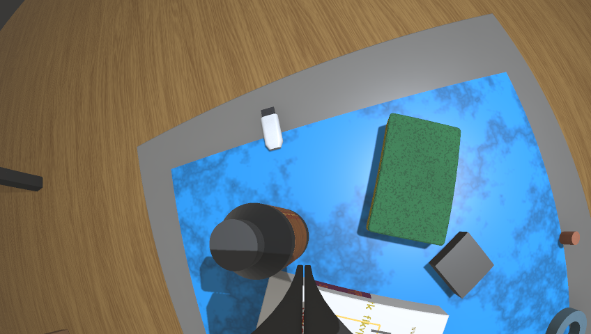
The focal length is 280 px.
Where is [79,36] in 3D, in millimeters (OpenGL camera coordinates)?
(-1692, 1021, -1577)

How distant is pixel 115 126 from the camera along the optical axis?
1.277 meters

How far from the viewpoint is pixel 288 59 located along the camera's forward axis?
1149 mm

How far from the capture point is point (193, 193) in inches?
11.51

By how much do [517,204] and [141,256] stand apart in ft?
4.376

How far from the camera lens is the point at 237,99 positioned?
1.007ft

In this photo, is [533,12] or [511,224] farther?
[533,12]

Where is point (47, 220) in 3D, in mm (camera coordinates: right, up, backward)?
(-1585, -341, -1288)

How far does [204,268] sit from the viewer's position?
274mm

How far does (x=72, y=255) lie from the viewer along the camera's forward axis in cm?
119.6

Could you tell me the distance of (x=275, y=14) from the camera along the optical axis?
1214 mm

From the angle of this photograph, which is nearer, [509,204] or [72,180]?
[509,204]

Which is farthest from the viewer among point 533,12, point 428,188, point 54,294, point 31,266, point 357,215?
point 31,266

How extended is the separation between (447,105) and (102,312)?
5.456ft

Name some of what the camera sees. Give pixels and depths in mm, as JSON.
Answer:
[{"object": "block", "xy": [461, 264], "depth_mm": 209}, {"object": "sponge", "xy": [415, 180], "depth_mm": 224}, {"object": "plug", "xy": [271, 129], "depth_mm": 280}, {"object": "bottle", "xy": [258, 240], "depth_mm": 153}, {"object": "cap", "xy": [569, 238], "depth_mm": 187}]

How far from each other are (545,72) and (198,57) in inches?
66.81

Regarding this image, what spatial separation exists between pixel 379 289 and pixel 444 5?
1379mm

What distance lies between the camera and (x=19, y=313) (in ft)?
4.081
